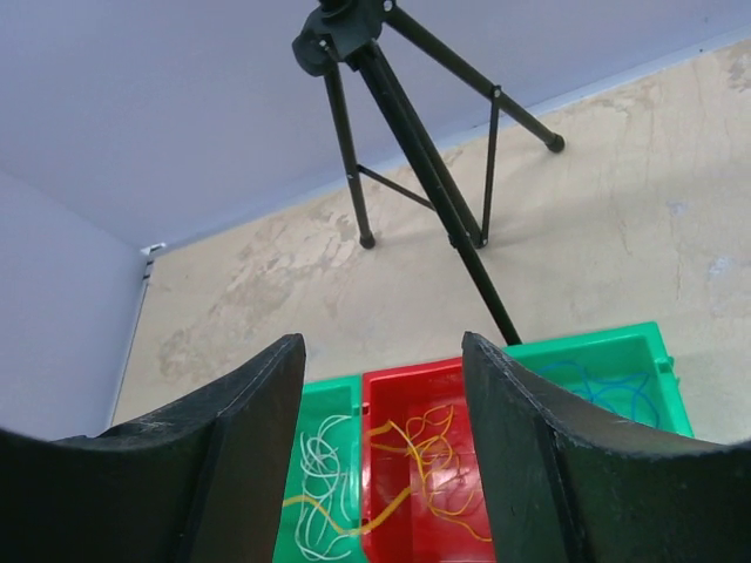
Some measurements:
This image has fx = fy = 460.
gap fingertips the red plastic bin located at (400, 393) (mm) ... 293
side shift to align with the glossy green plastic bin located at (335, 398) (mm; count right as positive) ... -47
